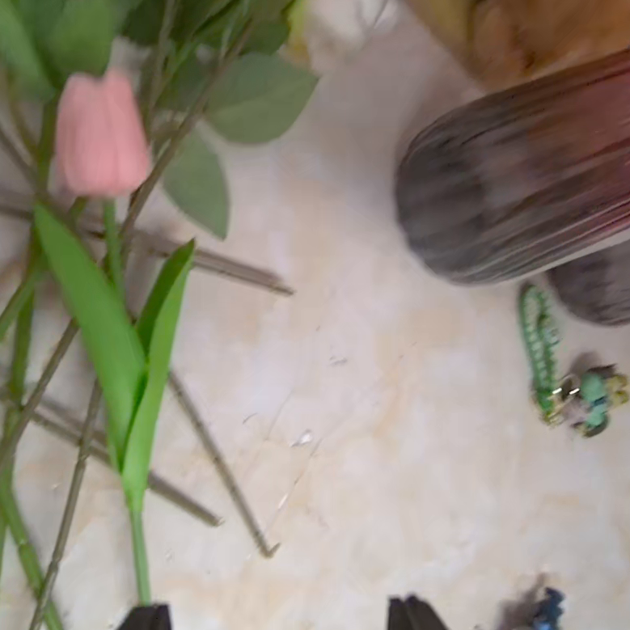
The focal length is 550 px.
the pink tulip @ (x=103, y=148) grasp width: 3.2 cm
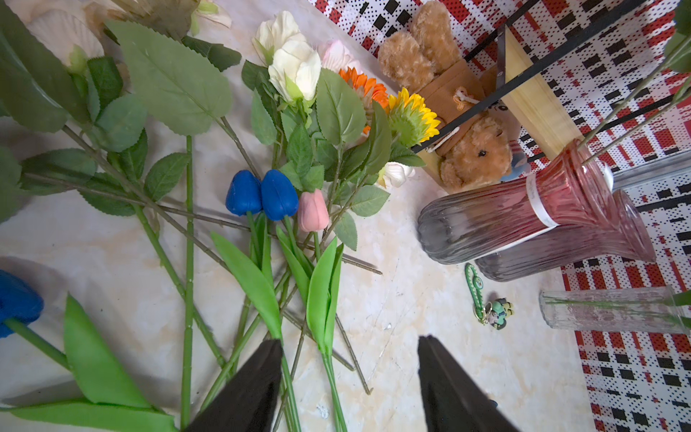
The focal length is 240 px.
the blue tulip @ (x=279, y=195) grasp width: 3.2 cm
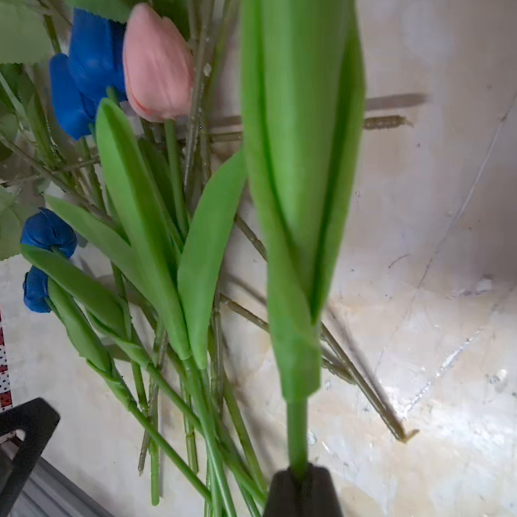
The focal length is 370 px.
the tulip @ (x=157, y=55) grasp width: 3.1 cm
